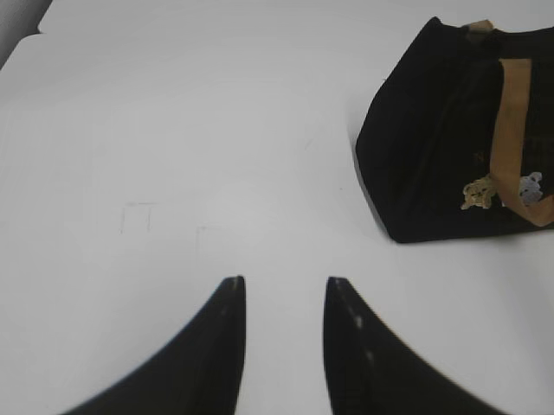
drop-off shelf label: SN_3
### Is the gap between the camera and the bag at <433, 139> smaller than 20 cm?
no

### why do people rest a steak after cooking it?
so it keeps more of its juices

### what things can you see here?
a black bag-like item with tan trim and little bear designs, a white surface, two dark gripper fingers

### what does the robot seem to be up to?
it's not clear, but the open gripper may be about to reach for something on the white surface.

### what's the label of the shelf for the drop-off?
SN_3

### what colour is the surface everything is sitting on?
it's white, or a very pale grey.

